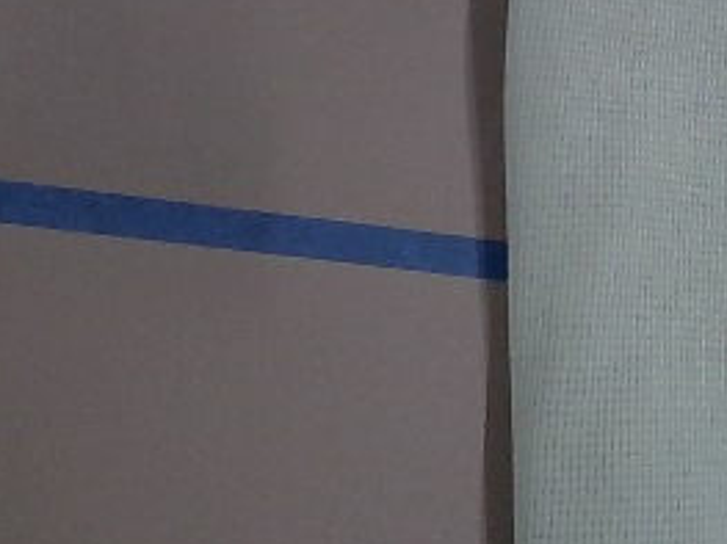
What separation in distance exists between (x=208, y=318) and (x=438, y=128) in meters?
0.072

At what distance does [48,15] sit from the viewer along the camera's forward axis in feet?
1.034

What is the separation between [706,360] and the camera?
319 millimetres

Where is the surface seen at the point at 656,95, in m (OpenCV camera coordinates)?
(0.076, -0.046, 0.326)

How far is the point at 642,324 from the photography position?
318 mm

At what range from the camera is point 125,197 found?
311 millimetres

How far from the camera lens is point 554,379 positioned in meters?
0.313

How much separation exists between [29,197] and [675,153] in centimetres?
15.8

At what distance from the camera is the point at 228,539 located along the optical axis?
0.999 ft

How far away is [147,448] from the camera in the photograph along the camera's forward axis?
1.000ft

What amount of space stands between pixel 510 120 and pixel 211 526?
0.390 feet

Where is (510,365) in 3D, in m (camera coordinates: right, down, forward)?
(0.036, 0.023, 0.317)

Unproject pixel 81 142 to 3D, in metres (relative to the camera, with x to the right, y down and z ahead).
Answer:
(-0.066, -0.031, 0.312)

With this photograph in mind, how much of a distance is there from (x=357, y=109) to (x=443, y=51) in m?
0.027

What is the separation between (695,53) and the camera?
1.079 ft

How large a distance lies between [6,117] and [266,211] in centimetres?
6.4

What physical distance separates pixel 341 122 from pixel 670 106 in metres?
0.085

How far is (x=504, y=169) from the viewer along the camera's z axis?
0.323 m
